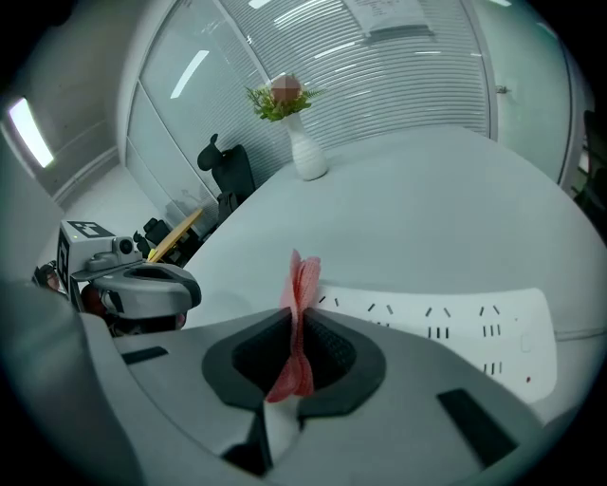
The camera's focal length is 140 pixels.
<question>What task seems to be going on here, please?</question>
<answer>Handling a pinkish-red item with a gripper</answer>
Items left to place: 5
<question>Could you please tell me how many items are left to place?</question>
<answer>5 items</answer>
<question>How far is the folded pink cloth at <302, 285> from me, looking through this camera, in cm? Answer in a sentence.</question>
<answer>The depth is 10.4 centimetres.</answer>
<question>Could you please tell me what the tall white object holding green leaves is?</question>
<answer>It is a white vase with a flower arrangement in it.</answer>
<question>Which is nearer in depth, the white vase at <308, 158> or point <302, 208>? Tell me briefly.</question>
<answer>Looks like point <302, 208>.</answer>
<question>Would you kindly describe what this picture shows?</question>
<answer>A fisheye view shows a gripper holding a thin pinkish-red item over a pale table, with a white slotted panel, a vase of greenery and another robotic device nearby in an office-like room.</answer>
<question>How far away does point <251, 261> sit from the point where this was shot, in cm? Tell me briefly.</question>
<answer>About 27.5 centimetres from the camera.</answer>
